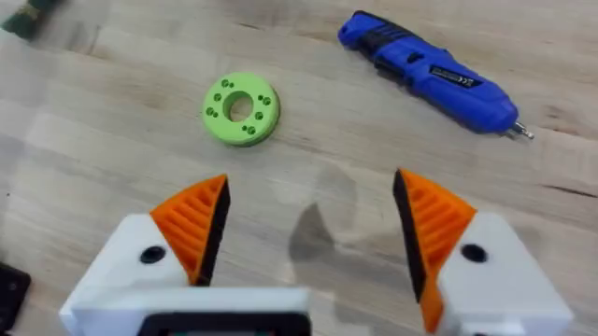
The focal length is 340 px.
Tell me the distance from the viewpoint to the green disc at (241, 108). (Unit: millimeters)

Roughly 418 millimeters.

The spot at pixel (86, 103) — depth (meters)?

0.458 meters.

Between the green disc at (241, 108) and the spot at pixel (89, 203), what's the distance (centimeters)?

22.6 centimeters

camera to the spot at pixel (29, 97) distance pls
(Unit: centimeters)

It's about 47.4 centimeters away.

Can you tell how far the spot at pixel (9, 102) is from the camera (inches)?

About 18.8 inches from the camera.

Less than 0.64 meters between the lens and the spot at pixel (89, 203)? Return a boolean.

True

